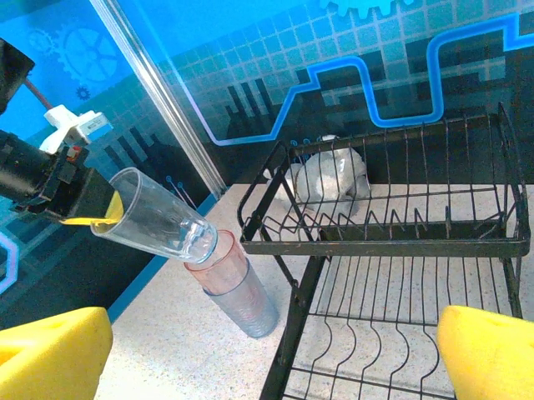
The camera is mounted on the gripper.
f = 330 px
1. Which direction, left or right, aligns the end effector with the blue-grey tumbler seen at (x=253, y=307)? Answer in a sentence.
I'm going with left.
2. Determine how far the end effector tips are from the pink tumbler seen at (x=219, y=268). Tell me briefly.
Approximately 37.1 centimetres.
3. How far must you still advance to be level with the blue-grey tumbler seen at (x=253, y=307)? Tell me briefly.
31.8 centimetres.
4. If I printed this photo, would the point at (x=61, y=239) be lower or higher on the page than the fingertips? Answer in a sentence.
The point at (x=61, y=239) is higher in the photo.
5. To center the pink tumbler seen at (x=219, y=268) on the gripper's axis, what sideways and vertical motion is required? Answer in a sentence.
Move the gripper 7.1 centimetres left and 21.0 centimetres down.
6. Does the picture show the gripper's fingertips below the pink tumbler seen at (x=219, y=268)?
Yes.
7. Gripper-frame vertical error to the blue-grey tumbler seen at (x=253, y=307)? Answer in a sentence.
The gripper should go 30.0 centimetres down.
